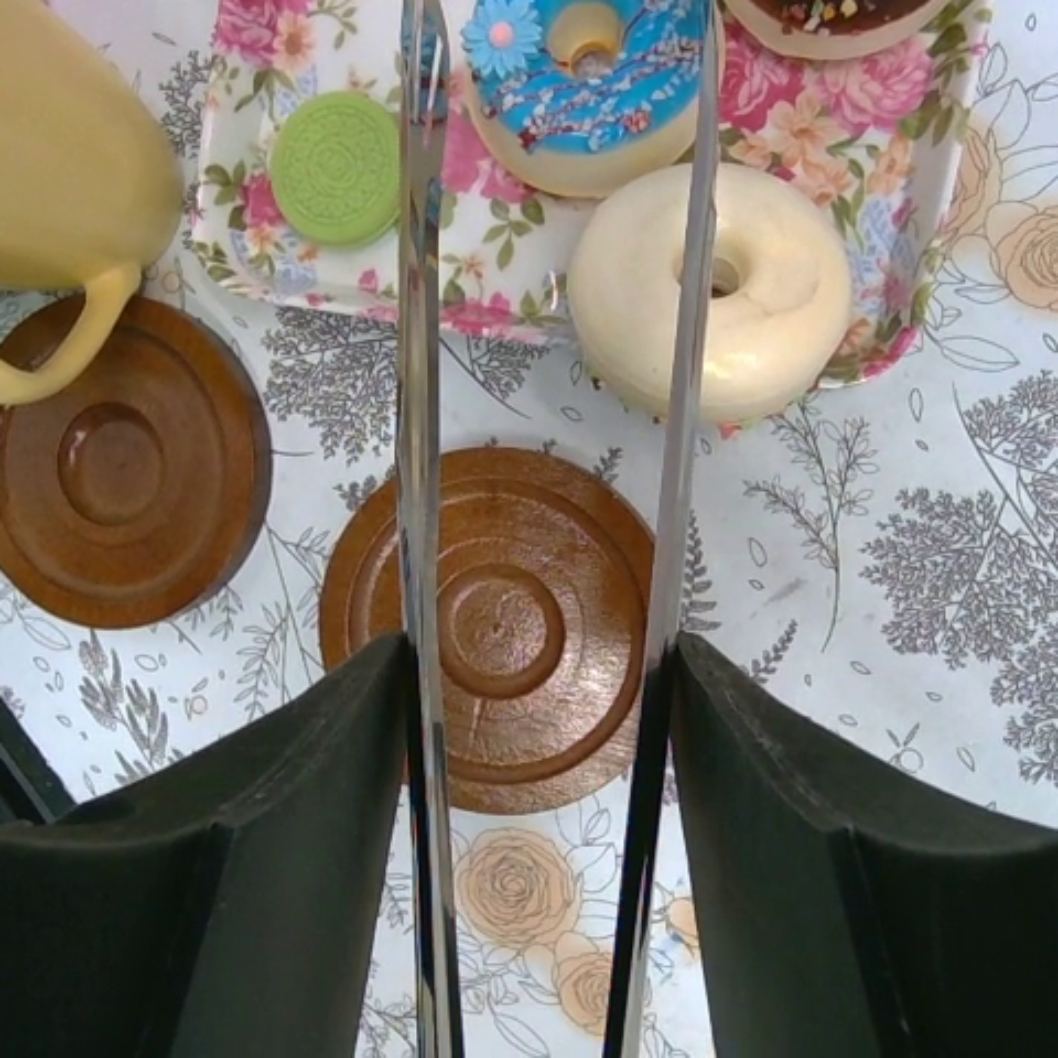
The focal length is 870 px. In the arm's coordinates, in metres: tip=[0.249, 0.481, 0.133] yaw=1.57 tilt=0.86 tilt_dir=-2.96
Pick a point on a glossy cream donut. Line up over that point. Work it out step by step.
Glossy cream donut: pixel (781, 281)
Spot straight below the gripper: (616, 596)
Offset right in the picture ≈ 0.043 m
Offset up in the picture ≈ 0.078 m
Picture right, in the arm's axes = (cos(yaw), sin(yaw)) = (cos(1.57), sin(1.57)) = (0.001, 1.000)
Picture up, in the arm's axes = (-sin(yaw), cos(yaw)) = (-1.000, 0.001)
Move = offset right × picture right + offset up × picture up = 0.043 × (0.001, 1.000) + 0.078 × (-1.000, 0.001) = (-0.078, 0.043) m
Target = tip + move = (0.249, 0.481) + (-0.078, 0.043) = (0.171, 0.524) m
Distance to move = √((-0.078)² + 0.043²) = 0.089 m
Already lined up (within 0.02 m)? 0.089 ≥ 0.02, so no
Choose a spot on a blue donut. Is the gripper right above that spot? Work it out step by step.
Blue donut: pixel (552, 109)
Spot straight below the gripper: (616, 596)
Offset right in the picture ≈ -0.013 m
Offset up in the picture ≈ 0.126 m
Picture right, in the arm's axes = (cos(yaw), sin(yaw)) = (cos(1.57), sin(1.57)) = (0.001, 1.000)
Picture up, in the arm's axes = (-sin(yaw), cos(yaw)) = (-1.000, 0.001)
Move = offset right × picture right + offset up × picture up = -0.013 × (0.001, 1.000) + 0.126 × (-1.000, 0.001) = (-0.126, -0.013) m
Target = tip + move = (0.249, 0.481) + (-0.126, -0.013) = (0.123, 0.468) m
Distance to move = √((-0.126)² + (-0.013)²) = 0.127 m
Lined up (within 0.02 m)? 0.127 ≥ 0.02, so no
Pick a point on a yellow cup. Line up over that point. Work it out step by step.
Yellow cup: pixel (7, 166)
Spot straight below the gripper: (616, 596)
Offset right in the picture ≈ -0.133 m
Offset up in the picture ≈ 0.104 m
Picture right, in the arm's axes = (cos(yaw), sin(yaw)) = (cos(1.57), sin(1.57)) = (0.001, 1.000)
Picture up, in the arm's axes = (-sin(yaw), cos(yaw)) = (-1.000, 0.001)
Move = offset right × picture right + offset up × picture up = -0.133 × (0.001, 1.000) + 0.104 × (-1.000, 0.001) = (-0.104, -0.133) m
Target = tip + move = (0.249, 0.481) + (-0.104, -0.133) = (0.145, 0.348) m
Distance to move = √((-0.104)² + (-0.133)²) = 0.169 m
Already lined up (within 0.02 m)? 0.169 ≥ 0.02, so no
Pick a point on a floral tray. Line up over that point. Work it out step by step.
Floral tray: pixel (860, 133)
Spot straight below the gripper: (616, 596)
Offset right in the picture ≈ 0.066 m
Offset up in the picture ≈ 0.127 m
Picture right, in the arm's axes = (cos(yaw), sin(yaw)) = (cos(1.57), sin(1.57)) = (0.001, 1.000)
Picture up, in the arm's axes = (-sin(yaw), cos(yaw)) = (-1.000, 0.001)
Move = offset right × picture right + offset up × picture up = 0.066 × (0.001, 1.000) + 0.127 × (-1.000, 0.001) = (-0.127, 0.066) m
Target = tip + move = (0.249, 0.481) + (-0.127, 0.066) = (0.122, 0.547) m
Distance to move = √((-0.127)² + 0.066²) = 0.143 m
Already lined up (within 0.02 m)? 0.143 ≥ 0.02, so no
